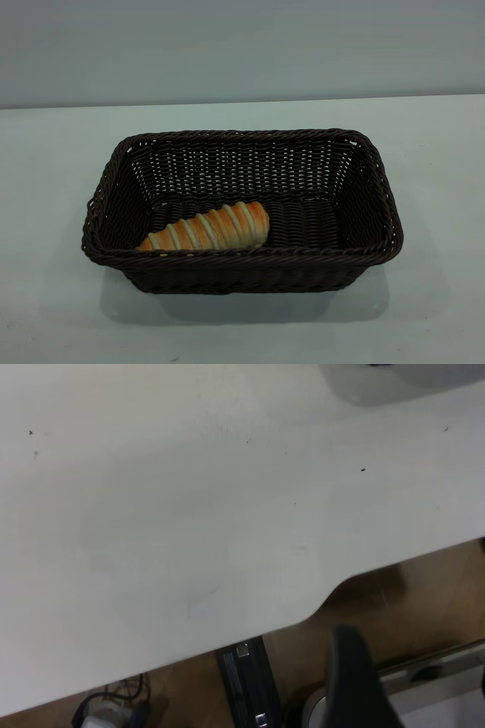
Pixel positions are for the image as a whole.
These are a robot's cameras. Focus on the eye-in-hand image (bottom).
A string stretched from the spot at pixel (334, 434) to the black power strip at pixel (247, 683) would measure 0.791 m.
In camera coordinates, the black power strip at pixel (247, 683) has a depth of 1.094 m.
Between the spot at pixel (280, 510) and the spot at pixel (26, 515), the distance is 0.221 m.
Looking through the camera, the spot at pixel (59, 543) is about 0.404 m away.
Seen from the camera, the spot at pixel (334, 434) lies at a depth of 0.427 m.
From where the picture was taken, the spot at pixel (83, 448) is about 0.419 m away.
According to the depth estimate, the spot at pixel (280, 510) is 0.414 m from the camera.
